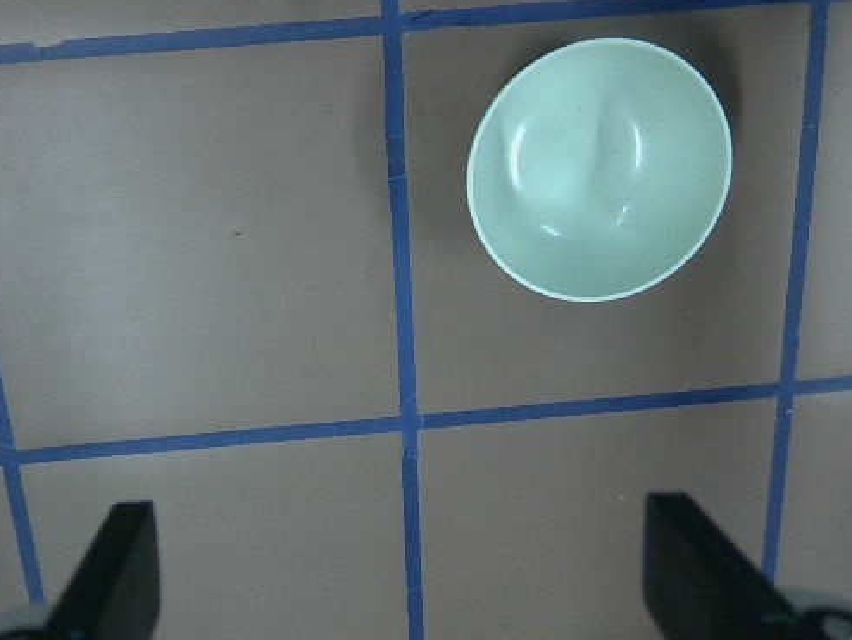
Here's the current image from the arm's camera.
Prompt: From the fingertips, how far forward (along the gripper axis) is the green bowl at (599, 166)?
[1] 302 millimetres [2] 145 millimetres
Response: 1

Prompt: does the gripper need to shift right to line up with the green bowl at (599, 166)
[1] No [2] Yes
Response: 2

